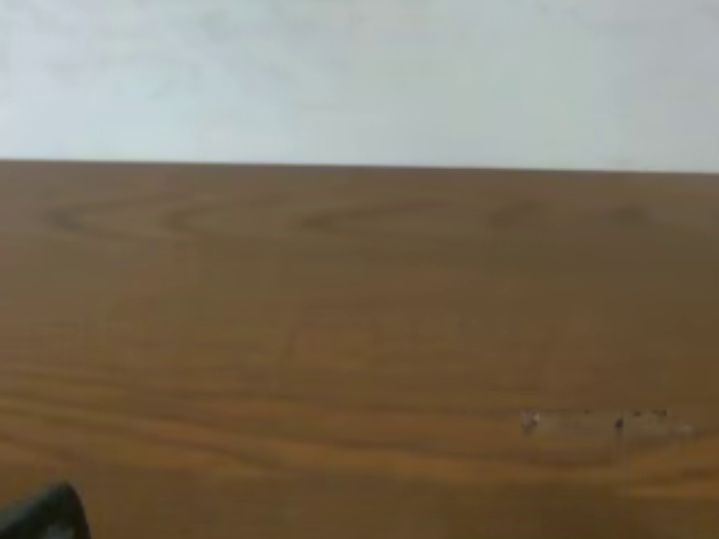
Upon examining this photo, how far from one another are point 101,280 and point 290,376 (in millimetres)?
169

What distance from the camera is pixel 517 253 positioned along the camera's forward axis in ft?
1.58

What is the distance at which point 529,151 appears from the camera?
0.59m

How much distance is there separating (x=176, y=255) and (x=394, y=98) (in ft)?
0.70

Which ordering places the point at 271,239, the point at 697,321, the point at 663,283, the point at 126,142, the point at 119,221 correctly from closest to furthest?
the point at 697,321
the point at 663,283
the point at 271,239
the point at 119,221
the point at 126,142

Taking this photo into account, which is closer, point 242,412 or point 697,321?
point 242,412

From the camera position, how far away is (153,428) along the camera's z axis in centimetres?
36.5

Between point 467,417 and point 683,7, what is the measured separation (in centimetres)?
36.3

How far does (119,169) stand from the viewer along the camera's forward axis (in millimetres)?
649

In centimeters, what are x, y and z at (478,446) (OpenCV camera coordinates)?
(5.5, 8.2, 33.4)

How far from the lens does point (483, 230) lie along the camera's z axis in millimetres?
514

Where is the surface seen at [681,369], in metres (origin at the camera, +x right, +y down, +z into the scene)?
(0.168, 0.052, 0.368)

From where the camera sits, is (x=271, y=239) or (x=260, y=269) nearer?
(x=260, y=269)

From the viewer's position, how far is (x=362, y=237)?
516 mm

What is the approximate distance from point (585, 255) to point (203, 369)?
249mm

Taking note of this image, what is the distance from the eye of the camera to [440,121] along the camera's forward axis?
59.3cm

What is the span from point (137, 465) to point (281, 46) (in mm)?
360

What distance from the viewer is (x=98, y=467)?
34.5cm

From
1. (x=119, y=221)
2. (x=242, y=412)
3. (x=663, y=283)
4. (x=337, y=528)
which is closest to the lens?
(x=337, y=528)

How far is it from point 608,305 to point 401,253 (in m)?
0.14

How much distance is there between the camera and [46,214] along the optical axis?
58.1cm

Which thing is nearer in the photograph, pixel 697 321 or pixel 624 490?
pixel 624 490

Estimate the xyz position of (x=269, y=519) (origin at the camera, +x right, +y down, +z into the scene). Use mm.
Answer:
(-36, 104, 309)
